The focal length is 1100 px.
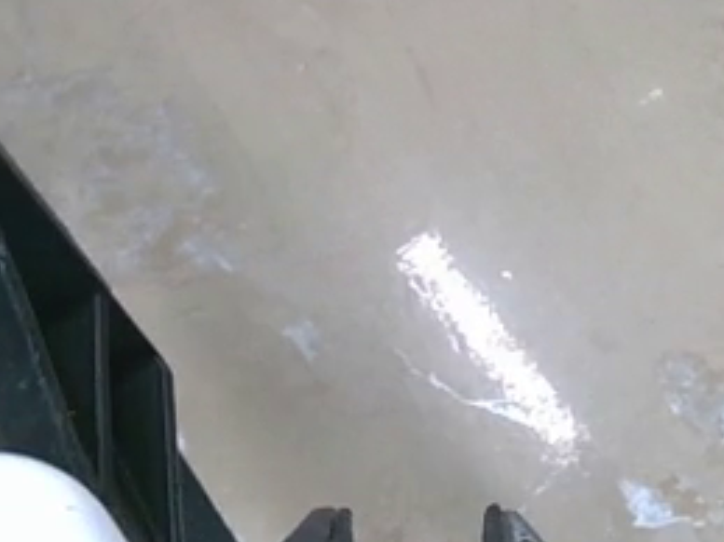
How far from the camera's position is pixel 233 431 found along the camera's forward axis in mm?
461

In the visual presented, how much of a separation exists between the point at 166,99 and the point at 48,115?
0.193ft

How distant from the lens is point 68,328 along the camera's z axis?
0.203m

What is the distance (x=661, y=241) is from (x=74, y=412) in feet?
1.082

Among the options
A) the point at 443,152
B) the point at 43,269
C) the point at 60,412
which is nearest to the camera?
the point at 60,412

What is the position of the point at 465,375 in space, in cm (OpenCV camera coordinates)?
(4.3, 4.4, 45.3)

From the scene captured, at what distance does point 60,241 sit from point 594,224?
1.022 ft

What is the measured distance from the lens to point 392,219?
0.491 metres

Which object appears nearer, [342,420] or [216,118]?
[342,420]

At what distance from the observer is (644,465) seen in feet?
1.387

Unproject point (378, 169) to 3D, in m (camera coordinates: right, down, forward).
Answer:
(0.008, -0.045, 0.503)

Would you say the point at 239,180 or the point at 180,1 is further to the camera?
the point at 180,1

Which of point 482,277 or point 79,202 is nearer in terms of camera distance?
point 482,277

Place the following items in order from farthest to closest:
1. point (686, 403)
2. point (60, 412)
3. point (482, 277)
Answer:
point (482, 277) → point (686, 403) → point (60, 412)

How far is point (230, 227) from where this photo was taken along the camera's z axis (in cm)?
50.4

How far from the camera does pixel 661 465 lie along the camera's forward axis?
0.422m

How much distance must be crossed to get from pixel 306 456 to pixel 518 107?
0.184 m

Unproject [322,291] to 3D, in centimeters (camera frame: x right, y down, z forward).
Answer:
(-1.7, 1.0, 48.2)

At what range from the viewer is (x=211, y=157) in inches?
20.56

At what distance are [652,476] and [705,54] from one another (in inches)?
7.76

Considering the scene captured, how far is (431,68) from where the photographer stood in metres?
0.521

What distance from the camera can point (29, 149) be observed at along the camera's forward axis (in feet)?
1.782

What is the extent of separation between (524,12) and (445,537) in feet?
0.819
